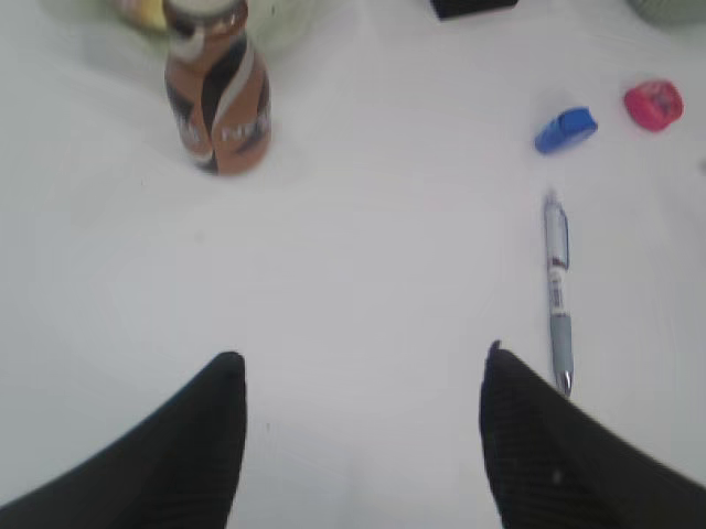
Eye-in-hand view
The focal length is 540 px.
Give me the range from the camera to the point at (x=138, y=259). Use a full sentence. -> The range from the camera to the point at (x=138, y=259) is 35 centimeters.
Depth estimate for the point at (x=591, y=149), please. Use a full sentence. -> The distance from the camera to the point at (x=591, y=149) is 42 centimeters.
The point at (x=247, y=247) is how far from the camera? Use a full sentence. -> Along the camera's viewing axis, the point at (x=247, y=247) is 36 centimeters out.
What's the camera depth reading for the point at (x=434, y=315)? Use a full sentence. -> The point at (x=434, y=315) is at a depth of 36 centimeters.
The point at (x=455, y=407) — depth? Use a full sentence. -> In camera coordinates, the point at (x=455, y=407) has a depth of 35 centimeters.
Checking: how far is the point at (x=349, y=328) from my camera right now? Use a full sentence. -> The depth of the point at (x=349, y=328) is 35 centimeters.
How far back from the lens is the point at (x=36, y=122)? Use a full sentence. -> The camera depth at the point at (x=36, y=122) is 37 centimeters.
